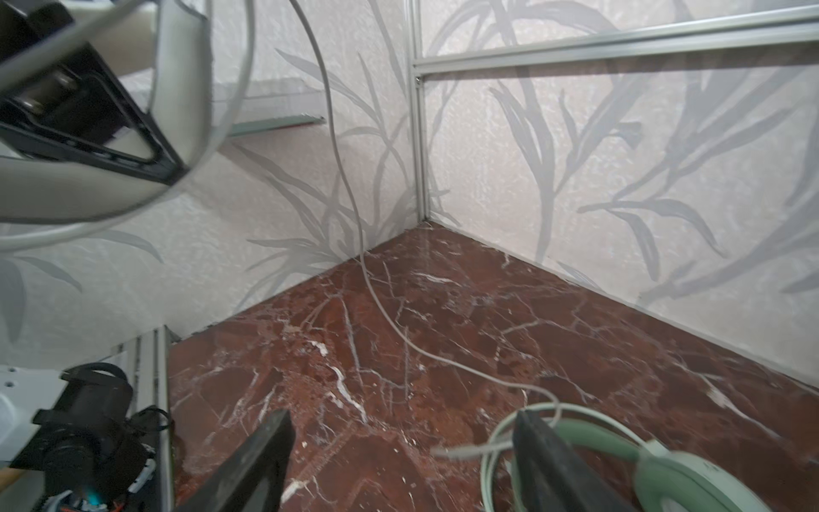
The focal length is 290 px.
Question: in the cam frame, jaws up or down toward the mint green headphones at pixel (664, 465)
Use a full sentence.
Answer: The gripper, to aim squarely at the mint green headphones at pixel (664, 465), must move in the image down.

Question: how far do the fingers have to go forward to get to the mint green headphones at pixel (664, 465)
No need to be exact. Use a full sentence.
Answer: The approach-axis offset between the TCP and the mint green headphones at pixel (664, 465) is 4 inches.

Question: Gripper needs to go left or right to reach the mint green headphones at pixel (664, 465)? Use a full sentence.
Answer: The mint green headphones at pixel (664, 465) lie to the gripper's right.

